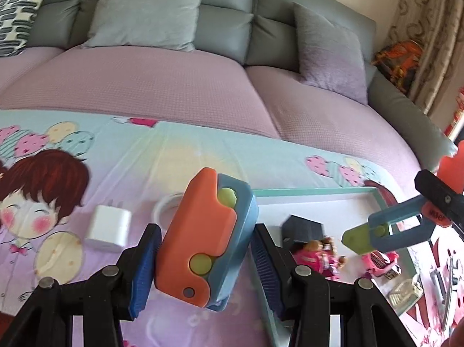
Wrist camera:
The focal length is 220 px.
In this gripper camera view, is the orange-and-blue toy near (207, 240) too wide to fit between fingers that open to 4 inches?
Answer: no
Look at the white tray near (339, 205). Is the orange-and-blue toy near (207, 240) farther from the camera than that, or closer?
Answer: closer
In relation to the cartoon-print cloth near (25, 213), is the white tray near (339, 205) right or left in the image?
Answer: right
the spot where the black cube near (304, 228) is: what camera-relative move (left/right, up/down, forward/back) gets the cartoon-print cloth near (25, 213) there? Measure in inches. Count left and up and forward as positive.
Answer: [-13.7, -0.6, 1.5]
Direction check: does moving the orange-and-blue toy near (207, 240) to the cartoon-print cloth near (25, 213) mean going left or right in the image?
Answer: left
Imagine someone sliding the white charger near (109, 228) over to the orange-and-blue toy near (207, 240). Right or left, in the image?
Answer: right
